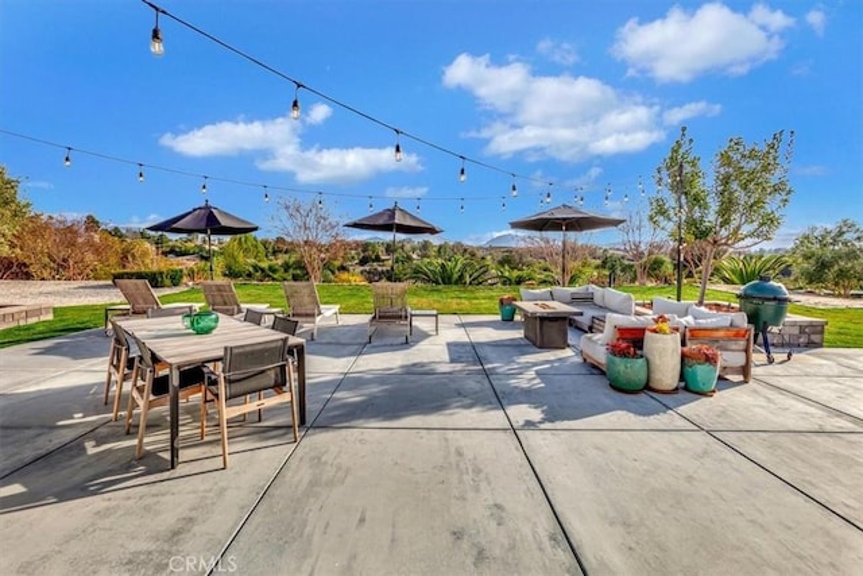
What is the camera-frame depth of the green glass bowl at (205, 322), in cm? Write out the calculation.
Edge pixels: (187, 320), (219, 320)
Physical size across the view ≈ 27.9 cm
Size in the image = 219 − 187 = 32 px
Focal length ≈ 380 px
Distance from the camera = focal length × physical size / size in the image = 380 × 27.9 / 32 = 331.3 cm
